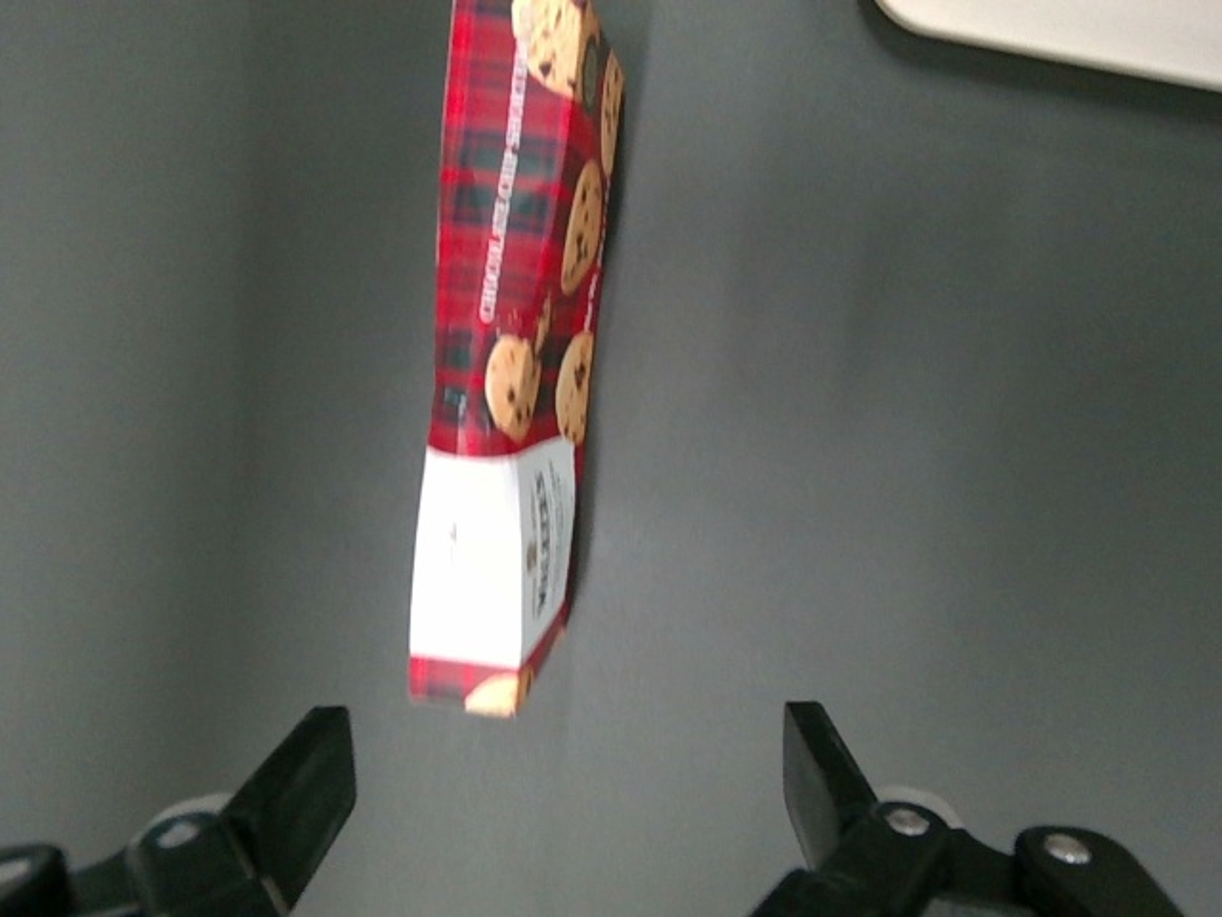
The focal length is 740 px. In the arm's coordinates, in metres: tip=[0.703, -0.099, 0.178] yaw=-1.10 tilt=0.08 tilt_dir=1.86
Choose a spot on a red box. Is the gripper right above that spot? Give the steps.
Red box: pixel (516, 344)
Going straight down, the gripper lands at: (615, 531)
Offset right in the picture ≈ -0.024 m
Offset up in the picture ≈ 0.080 m
Picture right, in the arm's axes = (cos(yaw), sin(yaw)) = (cos(-1.10), sin(-1.10)) = (0.454, -0.891)
Picture up, in the arm's axes = (-sin(yaw), cos(yaw)) = (0.891, 0.454)
Move = offset right × picture right + offset up × picture up = -0.024 × (0.454, -0.891) + 0.080 × (0.891, 0.454) = (0.060, 0.058) m
Target = tip + move = (0.703, -0.099) + (0.060, 0.058) = (0.763, -0.041) m
Distance to move = √(0.060² + 0.058²) = 0.083 m
Lined up (within 0.02 m)? 0.083 ≥ 0.02, so no
